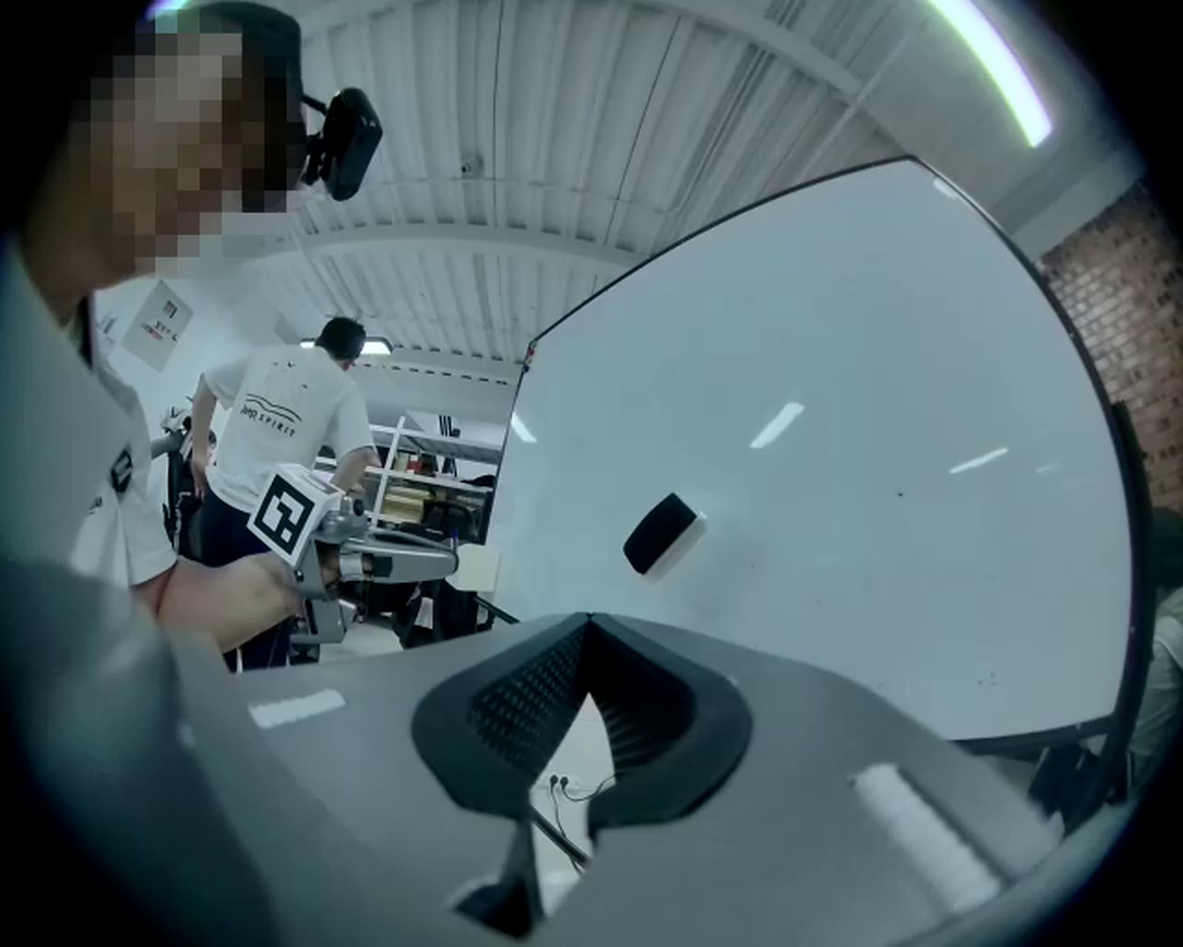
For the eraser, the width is 7.2 cm.
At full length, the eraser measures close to 11.5 cm.
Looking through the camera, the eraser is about 36.9 cm away.
